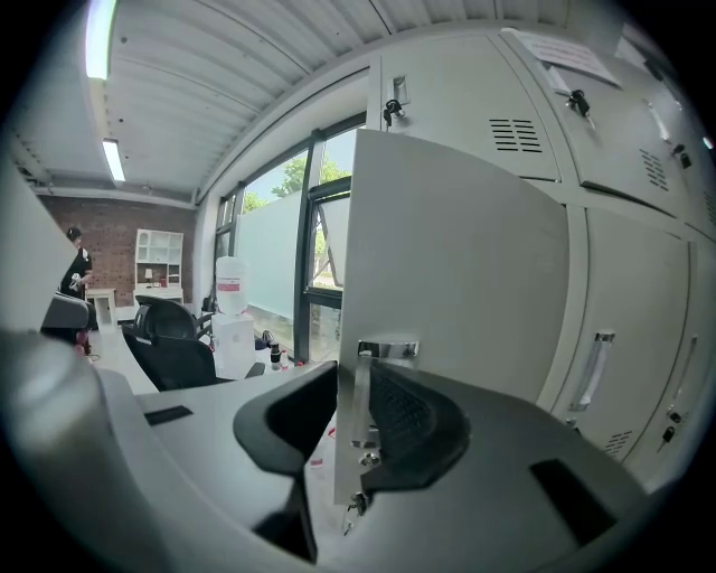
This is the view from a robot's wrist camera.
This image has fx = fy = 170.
distance from the surface at (430,148) to the surface at (261,215) is roughly 7 ft
Along the camera's viewing axis, the surface at (307,162) is 4 ft out.
Measured from the camera, the surface at (261,215) is 6 ft away.
The distance from the door at (459,257) to the surface at (209,241) is 13 ft.
Between the surface at (210,276) and the surface at (269,174), the one that lies farther from the camera is the surface at (210,276).
The surface at (269,174) lies at a distance from the surface at (307,162) of about 3 ft.
Of the two, the surface at (474,207) and the surface at (209,241), the one nearest the camera is the surface at (474,207).
